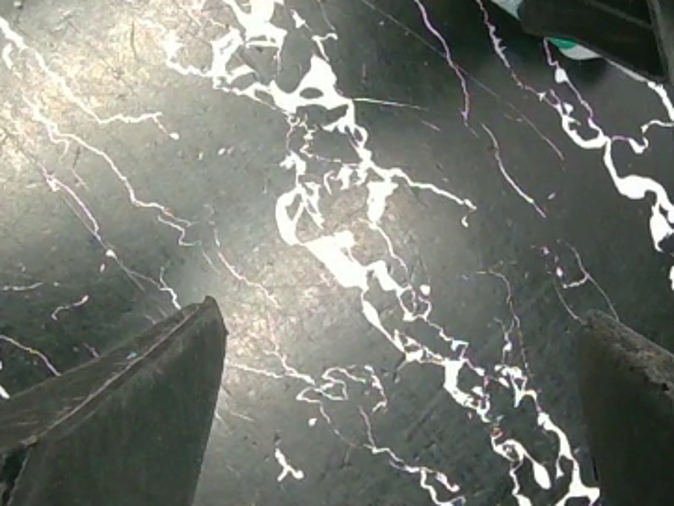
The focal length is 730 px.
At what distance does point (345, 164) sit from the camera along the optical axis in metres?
0.295

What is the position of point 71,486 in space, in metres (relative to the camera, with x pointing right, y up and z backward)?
(-0.030, -0.027, -0.088)

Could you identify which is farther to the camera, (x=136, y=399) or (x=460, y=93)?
(x=460, y=93)

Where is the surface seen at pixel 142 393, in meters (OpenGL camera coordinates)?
(-0.028, -0.020, -0.109)

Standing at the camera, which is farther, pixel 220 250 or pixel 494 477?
pixel 494 477

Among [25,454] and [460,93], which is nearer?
[25,454]

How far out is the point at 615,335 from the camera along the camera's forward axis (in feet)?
0.396

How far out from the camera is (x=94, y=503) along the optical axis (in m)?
0.094

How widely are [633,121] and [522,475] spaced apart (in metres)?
0.181

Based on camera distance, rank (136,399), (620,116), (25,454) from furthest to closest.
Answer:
(620,116) → (136,399) → (25,454)

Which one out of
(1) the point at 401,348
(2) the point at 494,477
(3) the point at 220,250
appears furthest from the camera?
(2) the point at 494,477

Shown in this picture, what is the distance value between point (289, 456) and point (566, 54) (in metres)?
0.219

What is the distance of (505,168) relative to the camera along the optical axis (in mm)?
325

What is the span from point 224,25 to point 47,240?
3.94 inches

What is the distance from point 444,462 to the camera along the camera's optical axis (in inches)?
12.49

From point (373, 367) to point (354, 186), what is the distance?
0.245 ft

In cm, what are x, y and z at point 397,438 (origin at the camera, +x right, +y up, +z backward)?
(2.6, -7.8, -30.8)

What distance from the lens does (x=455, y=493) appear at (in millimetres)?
320

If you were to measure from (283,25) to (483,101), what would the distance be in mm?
95

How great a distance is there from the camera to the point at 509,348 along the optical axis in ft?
1.079

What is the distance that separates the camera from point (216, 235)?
0.276 metres

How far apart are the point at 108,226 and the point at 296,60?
0.094 metres

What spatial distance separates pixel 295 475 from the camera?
0.955 feet
